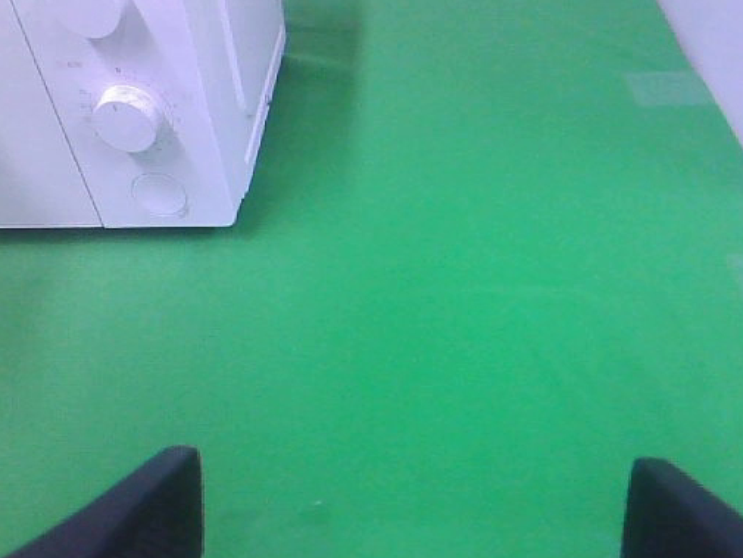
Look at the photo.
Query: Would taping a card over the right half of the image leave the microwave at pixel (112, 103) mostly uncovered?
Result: yes
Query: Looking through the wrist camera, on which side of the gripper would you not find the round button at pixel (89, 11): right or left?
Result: right
